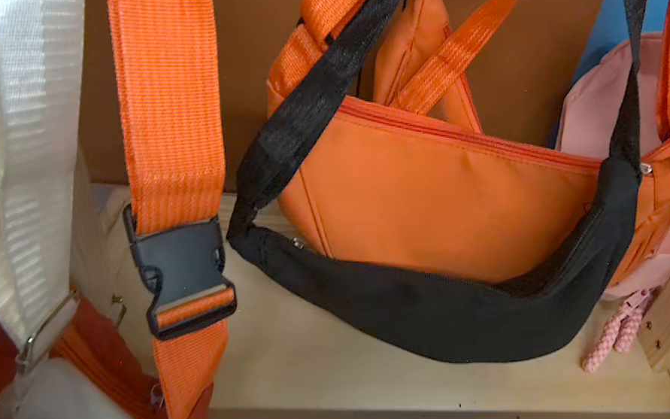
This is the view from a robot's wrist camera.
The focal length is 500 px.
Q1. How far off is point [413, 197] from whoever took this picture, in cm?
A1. 38.0 centimeters.

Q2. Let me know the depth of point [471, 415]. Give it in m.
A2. 0.424 meters.

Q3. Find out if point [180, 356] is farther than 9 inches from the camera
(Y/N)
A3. Y.

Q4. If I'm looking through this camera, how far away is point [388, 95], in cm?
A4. 40.2 centimeters.

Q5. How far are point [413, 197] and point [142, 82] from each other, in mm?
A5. 206 millimeters.

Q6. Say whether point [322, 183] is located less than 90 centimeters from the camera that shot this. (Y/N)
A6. Y.

